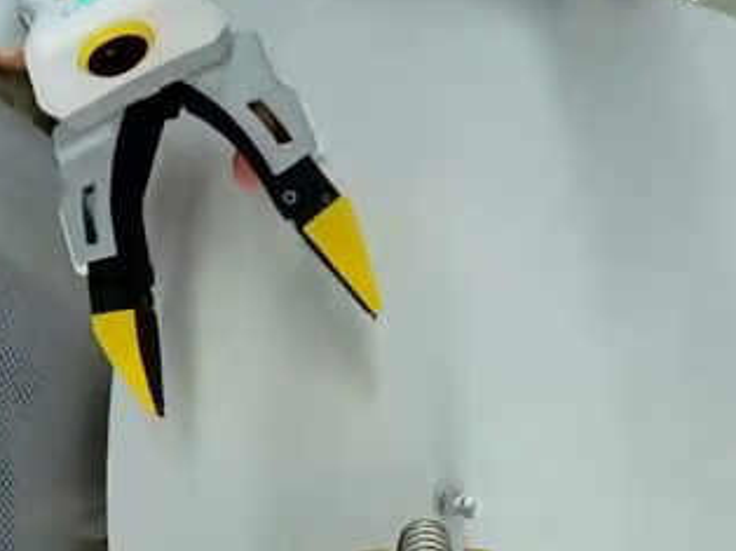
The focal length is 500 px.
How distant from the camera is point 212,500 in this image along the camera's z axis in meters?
0.231

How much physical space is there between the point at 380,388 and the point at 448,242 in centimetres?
9.6

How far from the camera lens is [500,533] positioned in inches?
8.60

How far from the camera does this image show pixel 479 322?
10.59 inches

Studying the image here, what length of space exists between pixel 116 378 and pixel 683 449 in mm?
335

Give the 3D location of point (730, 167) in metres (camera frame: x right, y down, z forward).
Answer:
(0.292, -0.100, 0.323)

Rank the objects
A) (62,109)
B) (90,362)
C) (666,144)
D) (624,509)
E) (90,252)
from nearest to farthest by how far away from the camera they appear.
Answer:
1. (62,109)
2. (90,252)
3. (624,509)
4. (90,362)
5. (666,144)

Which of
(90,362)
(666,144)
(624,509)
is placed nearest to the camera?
(624,509)

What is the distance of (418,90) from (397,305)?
173mm

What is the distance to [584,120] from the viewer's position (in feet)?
1.109

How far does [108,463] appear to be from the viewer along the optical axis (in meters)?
0.241

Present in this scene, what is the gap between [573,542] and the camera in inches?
8.41

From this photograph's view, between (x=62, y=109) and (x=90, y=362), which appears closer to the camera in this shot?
(x=62, y=109)

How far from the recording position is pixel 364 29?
386 mm

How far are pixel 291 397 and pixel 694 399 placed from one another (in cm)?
23.6

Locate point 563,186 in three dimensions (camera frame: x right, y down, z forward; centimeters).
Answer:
(12.8, -6.2, 31.0)

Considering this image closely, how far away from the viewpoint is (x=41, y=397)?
0.786 ft

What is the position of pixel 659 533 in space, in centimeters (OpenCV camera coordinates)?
(16.0, 13.8, 21.1)

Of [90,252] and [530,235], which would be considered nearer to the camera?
[90,252]

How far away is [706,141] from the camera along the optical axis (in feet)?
1.097

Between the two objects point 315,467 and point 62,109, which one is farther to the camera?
point 315,467

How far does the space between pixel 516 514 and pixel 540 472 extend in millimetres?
26

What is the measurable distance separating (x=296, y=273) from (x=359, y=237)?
99 millimetres
